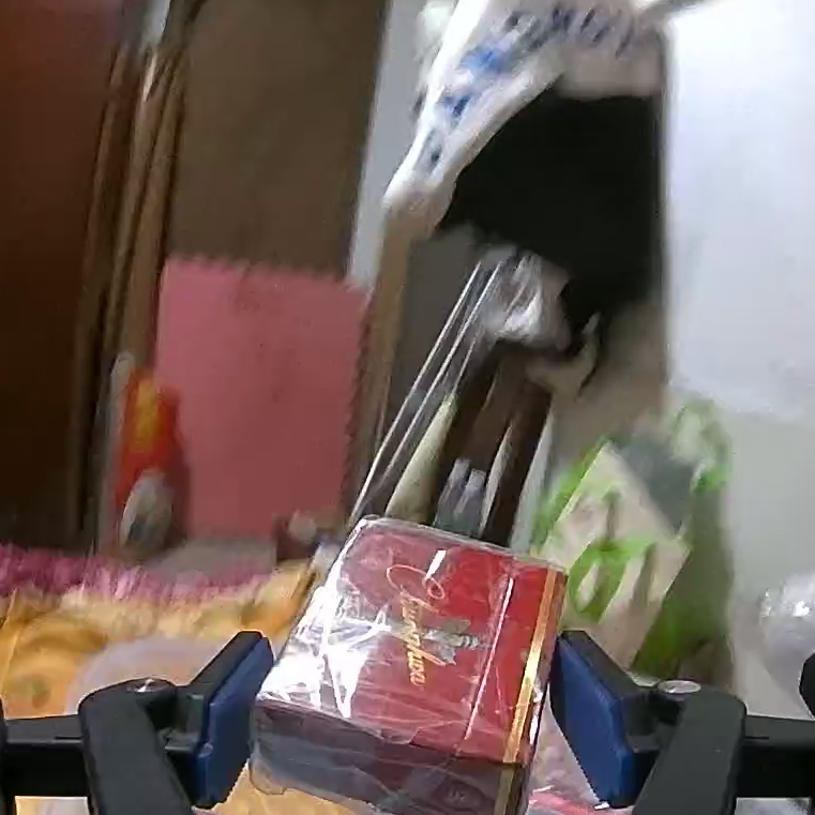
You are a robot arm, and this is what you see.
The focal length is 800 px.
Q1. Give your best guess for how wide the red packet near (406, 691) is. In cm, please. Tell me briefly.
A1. Approximately 4.6 cm.

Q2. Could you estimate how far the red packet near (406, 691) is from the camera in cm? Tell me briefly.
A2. Somewhere near 13.3 cm.

